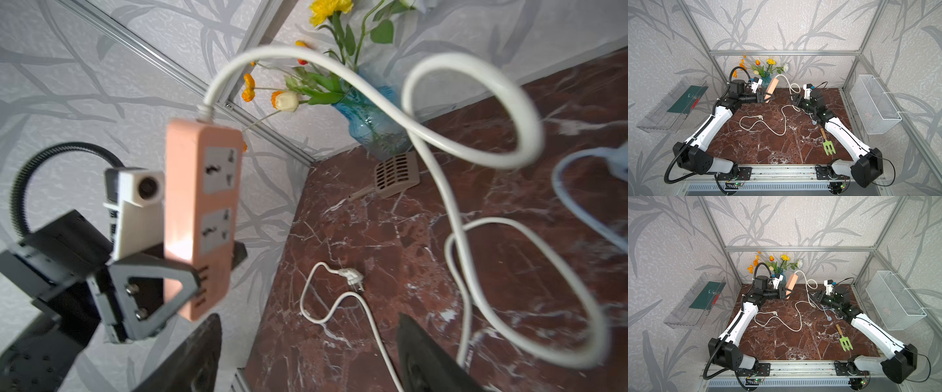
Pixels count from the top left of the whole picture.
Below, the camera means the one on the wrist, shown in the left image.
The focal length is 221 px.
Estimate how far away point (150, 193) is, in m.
0.218
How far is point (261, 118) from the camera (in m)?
0.774
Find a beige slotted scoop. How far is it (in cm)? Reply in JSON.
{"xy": [396, 175], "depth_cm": 48.0}
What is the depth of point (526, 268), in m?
0.281
